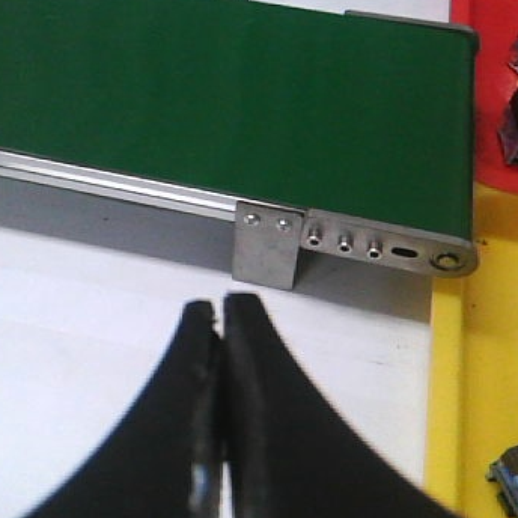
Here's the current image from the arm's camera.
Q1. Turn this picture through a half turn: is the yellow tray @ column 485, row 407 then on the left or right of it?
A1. left

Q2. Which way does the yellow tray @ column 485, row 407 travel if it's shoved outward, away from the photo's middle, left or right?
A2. right

